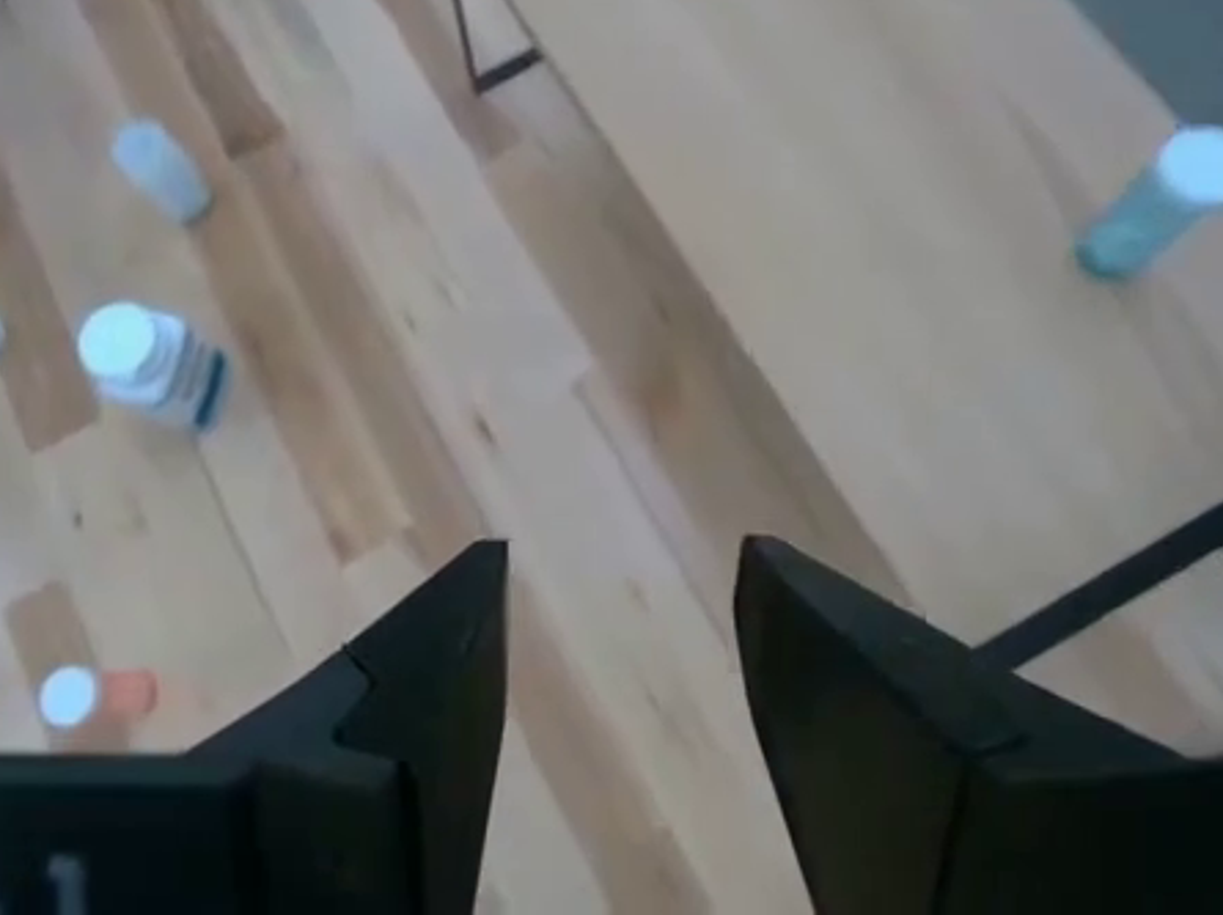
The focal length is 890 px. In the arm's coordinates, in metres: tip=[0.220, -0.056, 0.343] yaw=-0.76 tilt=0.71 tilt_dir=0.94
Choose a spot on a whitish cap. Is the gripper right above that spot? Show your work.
Whitish cap: pixel (1205, 163)
Spot straight below the gripper: (642, 702)
Offset right in the picture ≈ 0.180 m
Offset up in the picture ≈ 0.149 m
Picture right, in the arm's axes = (cos(yaw), sin(yaw)) = (cos(-0.76), sin(-0.76)) = (0.725, -0.689)
Picture up, in the arm's axes = (-sin(yaw), cos(yaw)) = (0.689, 0.725)
Move = offset right * picture right + offset up * picture up = 0.180 * (0.725, -0.689) + 0.149 * (0.689, 0.725) = (0.233, -0.016) m
New position = tip + move = (0.220, -0.056) + (0.233, -0.016) = (0.453, -0.072) m
Length of the move = sqrt(0.233^2 + (-0.016)^2) = 0.234 m
Lined up (within 0.02 m)? 0.234 >= 0.02, so no
